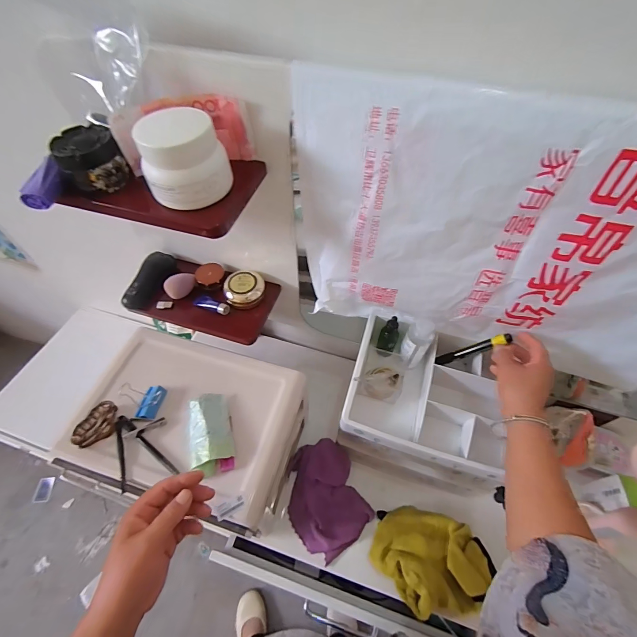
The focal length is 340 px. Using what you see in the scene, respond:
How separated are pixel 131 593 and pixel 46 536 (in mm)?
1350

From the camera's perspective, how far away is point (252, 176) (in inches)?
16.59

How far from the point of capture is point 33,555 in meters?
1.194

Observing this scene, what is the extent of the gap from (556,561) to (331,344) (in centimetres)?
56.4

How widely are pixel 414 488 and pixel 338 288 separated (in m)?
0.410

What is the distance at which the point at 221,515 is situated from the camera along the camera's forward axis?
0.437m

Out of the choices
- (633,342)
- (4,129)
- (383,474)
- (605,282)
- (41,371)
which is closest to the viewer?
(605,282)

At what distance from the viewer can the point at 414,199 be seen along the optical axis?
375 millimetres

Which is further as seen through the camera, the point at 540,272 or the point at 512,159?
the point at 540,272

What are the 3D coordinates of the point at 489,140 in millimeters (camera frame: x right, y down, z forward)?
(160, -167, 315)

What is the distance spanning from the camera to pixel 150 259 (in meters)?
0.613

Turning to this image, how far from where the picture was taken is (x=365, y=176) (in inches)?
14.76

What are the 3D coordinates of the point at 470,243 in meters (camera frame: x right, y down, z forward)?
(0.181, -0.090, 0.403)

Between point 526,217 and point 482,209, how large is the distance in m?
0.047

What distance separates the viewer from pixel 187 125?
0.345 m

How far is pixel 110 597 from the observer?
30.2cm

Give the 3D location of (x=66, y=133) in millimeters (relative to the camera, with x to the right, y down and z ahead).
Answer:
(-283, -207, 377)

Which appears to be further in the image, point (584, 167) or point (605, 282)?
point (605, 282)

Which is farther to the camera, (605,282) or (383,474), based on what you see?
(383,474)

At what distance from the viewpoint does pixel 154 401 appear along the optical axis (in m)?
0.499

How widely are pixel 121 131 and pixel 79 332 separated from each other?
99.8 centimetres

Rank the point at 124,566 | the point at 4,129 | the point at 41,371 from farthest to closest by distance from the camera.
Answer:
the point at 41,371 > the point at 4,129 > the point at 124,566

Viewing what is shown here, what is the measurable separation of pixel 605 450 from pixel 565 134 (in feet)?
2.069
